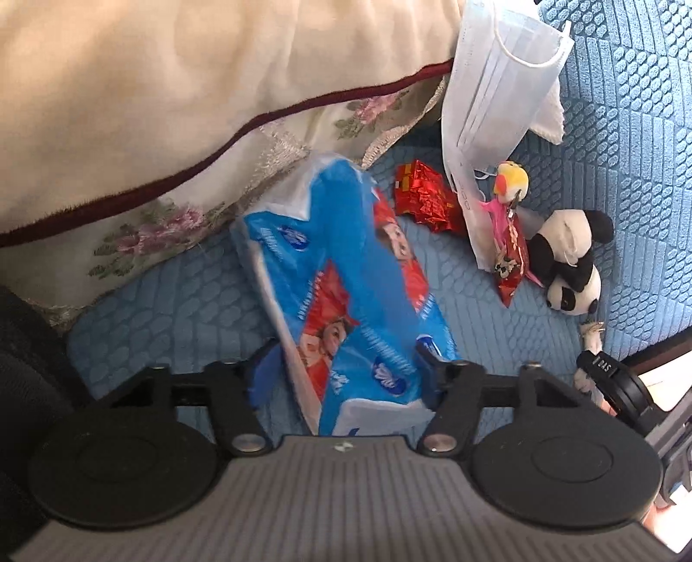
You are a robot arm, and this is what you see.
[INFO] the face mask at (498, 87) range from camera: 21 centimetres
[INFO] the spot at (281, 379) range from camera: 16 centimetres
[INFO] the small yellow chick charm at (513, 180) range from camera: 25 centimetres
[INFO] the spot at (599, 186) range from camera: 23 centimetres
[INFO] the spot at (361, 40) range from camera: 12 centimetres
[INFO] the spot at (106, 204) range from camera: 9 centimetres
